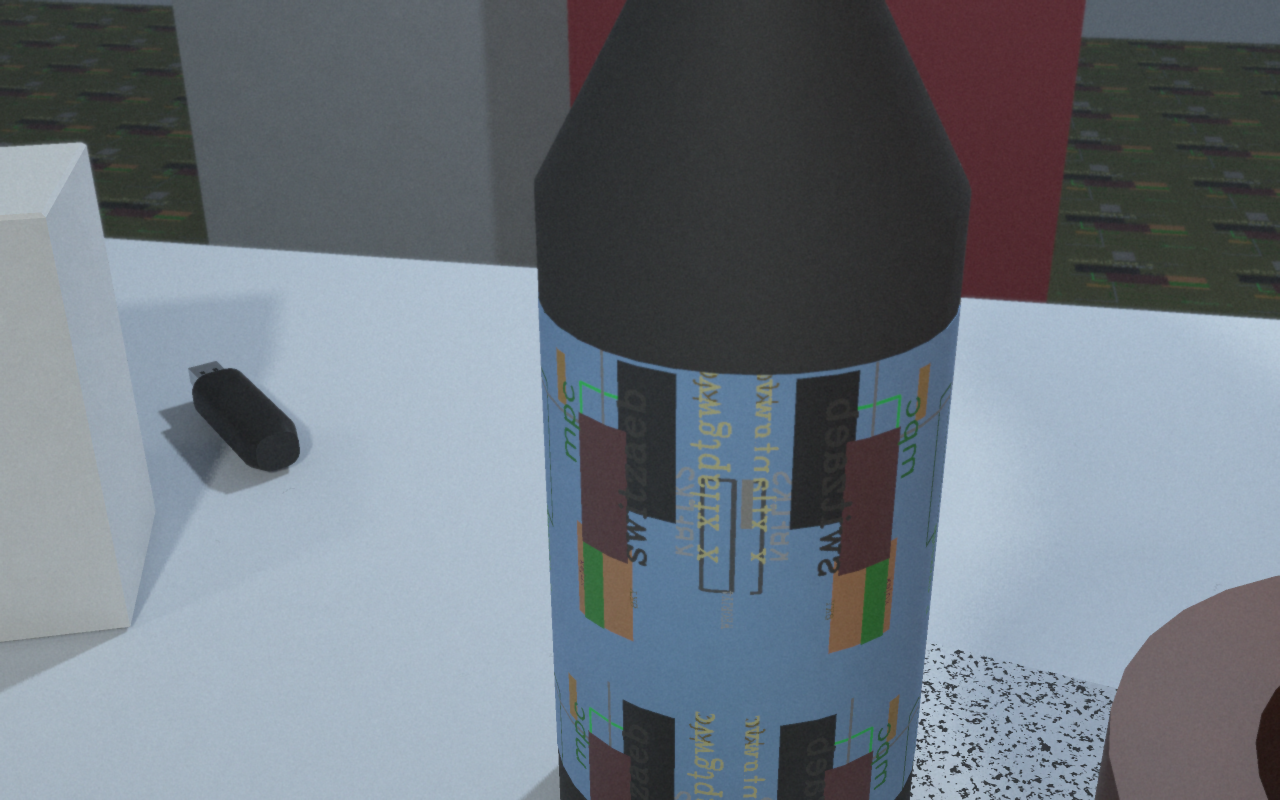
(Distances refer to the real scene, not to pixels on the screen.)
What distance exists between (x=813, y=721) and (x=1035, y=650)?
9.8 centimetres

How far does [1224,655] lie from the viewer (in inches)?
7.87

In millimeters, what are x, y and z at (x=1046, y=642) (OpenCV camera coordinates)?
(83, 49, 284)

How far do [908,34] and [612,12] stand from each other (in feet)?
1.229

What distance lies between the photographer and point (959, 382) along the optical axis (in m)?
0.392

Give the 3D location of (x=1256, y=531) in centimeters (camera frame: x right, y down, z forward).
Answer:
(14.2, 3.0, 32.1)

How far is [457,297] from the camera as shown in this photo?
1.483 ft

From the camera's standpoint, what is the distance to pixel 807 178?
0.168 meters

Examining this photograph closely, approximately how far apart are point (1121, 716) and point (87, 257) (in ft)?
0.697

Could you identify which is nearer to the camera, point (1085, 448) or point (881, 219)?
point (881, 219)

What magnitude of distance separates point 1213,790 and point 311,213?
2.312 metres

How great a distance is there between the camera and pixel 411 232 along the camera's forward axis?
234.6cm

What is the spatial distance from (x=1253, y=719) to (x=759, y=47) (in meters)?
0.111

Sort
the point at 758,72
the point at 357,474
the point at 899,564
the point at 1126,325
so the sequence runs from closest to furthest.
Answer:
the point at 758,72 < the point at 899,564 < the point at 357,474 < the point at 1126,325

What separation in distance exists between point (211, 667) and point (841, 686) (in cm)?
13.9

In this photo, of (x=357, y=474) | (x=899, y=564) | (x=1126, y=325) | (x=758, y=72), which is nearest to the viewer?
(x=758, y=72)

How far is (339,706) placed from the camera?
267mm

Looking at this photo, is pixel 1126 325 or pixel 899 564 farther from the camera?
pixel 1126 325

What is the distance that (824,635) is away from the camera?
0.194 m

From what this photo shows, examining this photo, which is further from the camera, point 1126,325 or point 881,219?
point 1126,325

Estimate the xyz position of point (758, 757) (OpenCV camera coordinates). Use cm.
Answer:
(1.7, 5.2, 20.2)

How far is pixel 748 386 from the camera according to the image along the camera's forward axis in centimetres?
17.5

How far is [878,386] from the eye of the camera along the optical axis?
18.0 cm
